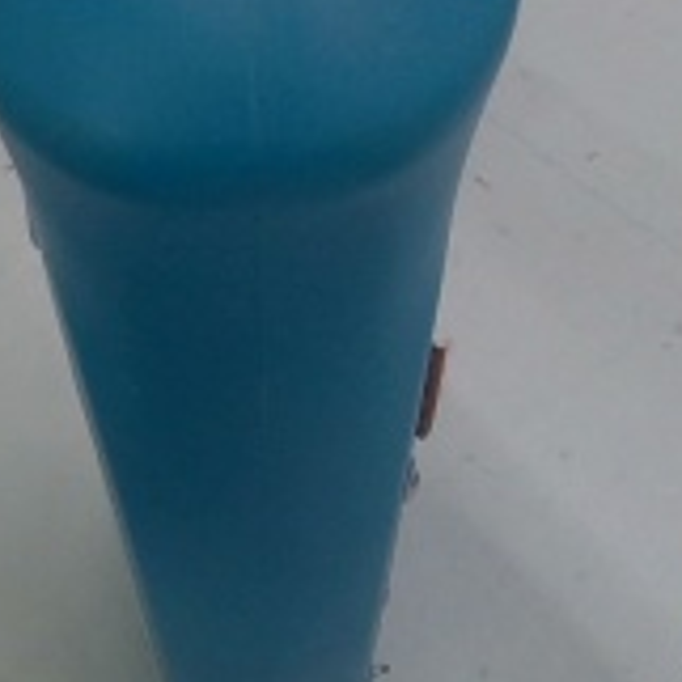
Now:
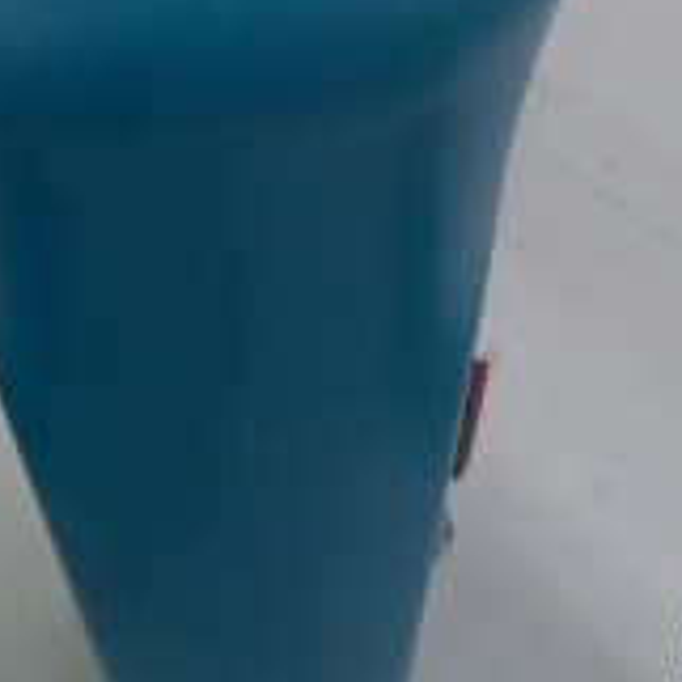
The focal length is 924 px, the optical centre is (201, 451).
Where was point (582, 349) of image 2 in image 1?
[555, 328]
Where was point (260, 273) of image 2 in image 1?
[270, 285]
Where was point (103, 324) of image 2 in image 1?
[161, 316]
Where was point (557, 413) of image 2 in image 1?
[529, 385]
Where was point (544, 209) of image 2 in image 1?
[528, 198]
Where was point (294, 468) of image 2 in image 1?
[291, 421]
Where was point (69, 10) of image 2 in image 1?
[155, 124]
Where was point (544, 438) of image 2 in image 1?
[517, 408]
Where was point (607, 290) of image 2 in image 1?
[582, 274]
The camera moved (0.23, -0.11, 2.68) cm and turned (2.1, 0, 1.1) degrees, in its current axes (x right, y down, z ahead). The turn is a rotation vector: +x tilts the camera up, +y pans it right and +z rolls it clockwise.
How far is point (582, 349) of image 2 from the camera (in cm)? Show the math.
In image 1: (555, 328)
Lens distortion: small
Corrected for the turn = (555, 328) rotated by (-2.1, 0, -1.1) degrees = (551, 356)
Disparity in x = 551 − 582 = -31 px
Pixels from centre = 551 − 201 = 350 px
Depth = (focal length × move right − pixels from centre × move ahead) ÷ disparity = (924 × 0.23 − 350 × 2.68) ÷ (-31) = (212.52 − 938) ÷ (-31) = -725.48 ÷ (-31) = 23.4 cm
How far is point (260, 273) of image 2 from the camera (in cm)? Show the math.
In image 1: (270, 285)
Lens distortion: small
Corrected for the turn = (270, 285) rotated by (-2.1, 0, -1.1) degrees = (267, 318)
Disparity in y = 318 − 273 = 45 px
Pixels from centre = 318 − 451 = -133 px
Depth = (focal length × move down − pixels from centre × move ahead) ÷ disparity = (924 × (-0.11) − (-133) × 2.68) ÷ 45 = (-101.64 − (-356.44)) ÷ 45 = 254.8 ÷ 45 = 5.7 cm
